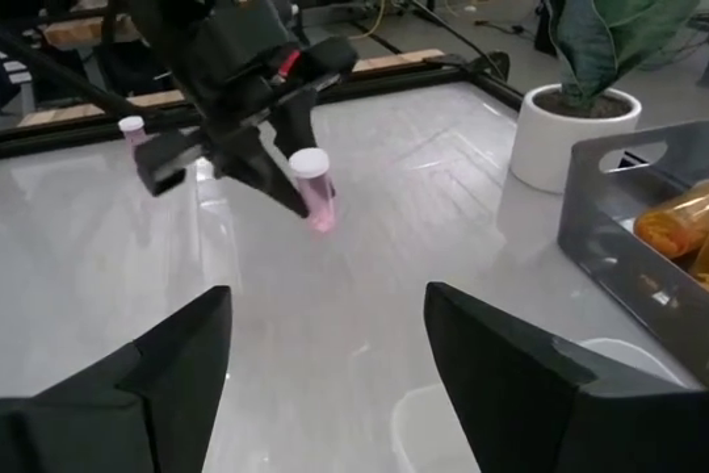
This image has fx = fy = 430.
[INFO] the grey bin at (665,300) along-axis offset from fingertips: 129 millimeters
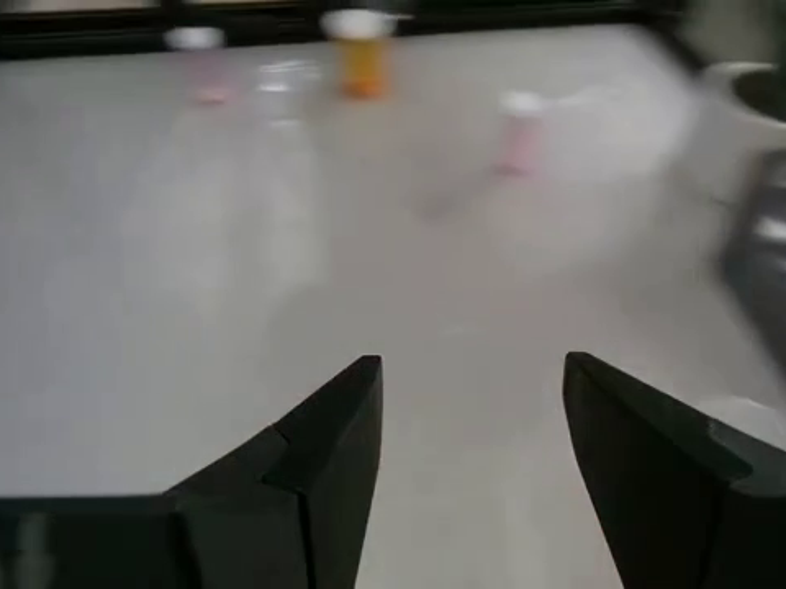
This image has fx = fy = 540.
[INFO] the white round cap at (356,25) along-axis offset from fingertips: 427 millimeters
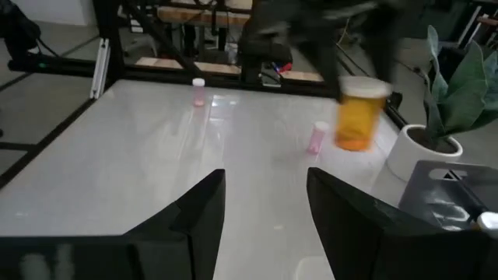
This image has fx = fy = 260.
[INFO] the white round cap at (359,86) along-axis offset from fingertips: 132 millimeters
